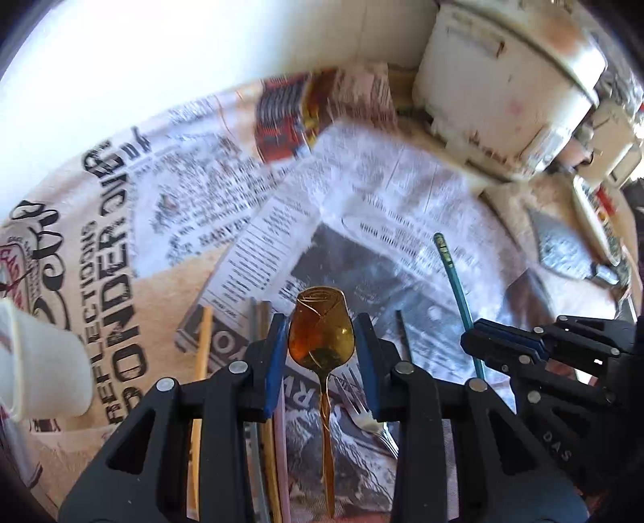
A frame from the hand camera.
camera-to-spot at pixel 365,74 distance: 24.7 cm
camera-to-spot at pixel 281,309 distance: 17.6 cm
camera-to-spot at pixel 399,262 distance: 20.2 cm
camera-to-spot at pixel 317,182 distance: 22.9 cm
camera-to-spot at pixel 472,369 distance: 16.9 cm
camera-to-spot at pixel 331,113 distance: 28.8 cm
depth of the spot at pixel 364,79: 25.0 cm
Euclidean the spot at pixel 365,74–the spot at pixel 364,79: 0.8 cm
